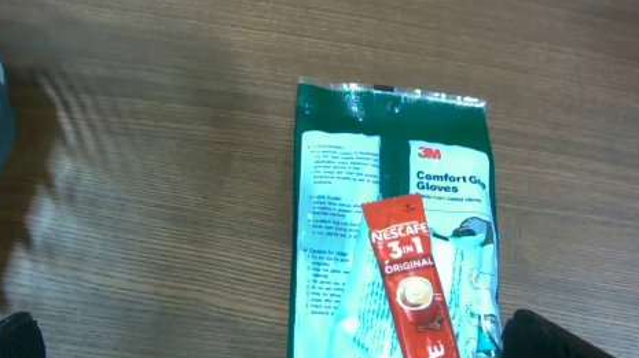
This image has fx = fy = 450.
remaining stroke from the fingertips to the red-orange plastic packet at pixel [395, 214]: 5.3 inches
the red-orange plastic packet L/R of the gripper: Right
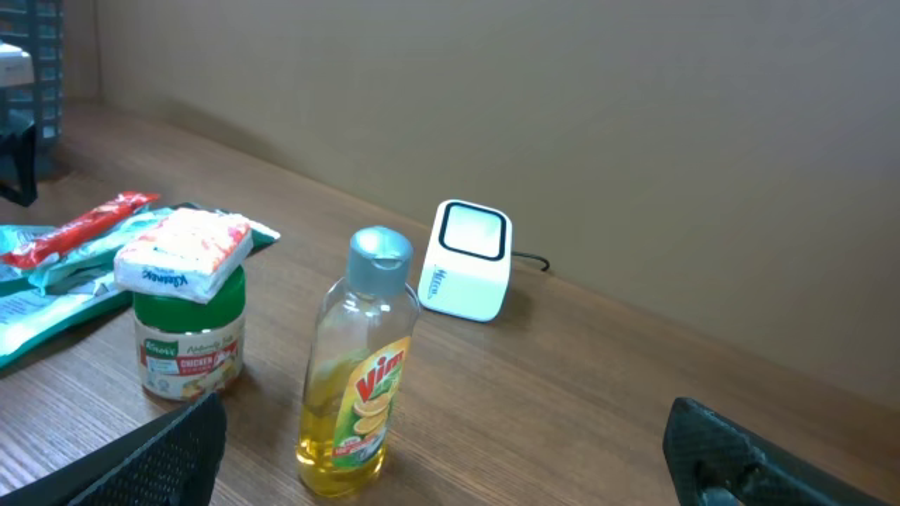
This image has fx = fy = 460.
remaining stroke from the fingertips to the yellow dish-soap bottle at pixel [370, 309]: 4.8 inches
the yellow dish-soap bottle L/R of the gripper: Left
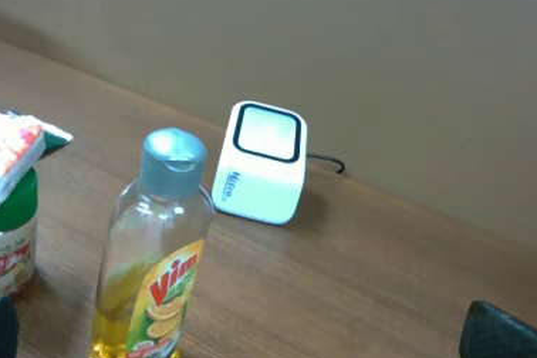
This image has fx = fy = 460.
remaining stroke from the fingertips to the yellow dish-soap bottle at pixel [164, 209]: 4.8 inches
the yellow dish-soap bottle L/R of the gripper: Left
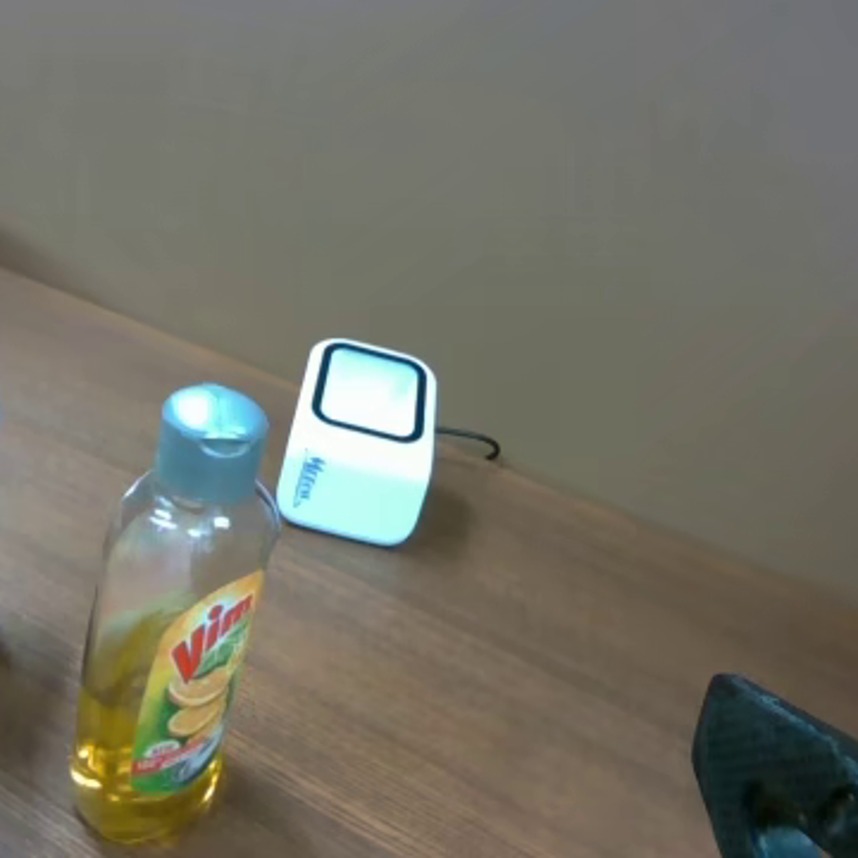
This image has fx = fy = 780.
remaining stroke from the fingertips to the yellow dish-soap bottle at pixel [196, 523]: 4.8 inches
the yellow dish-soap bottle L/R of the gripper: Left
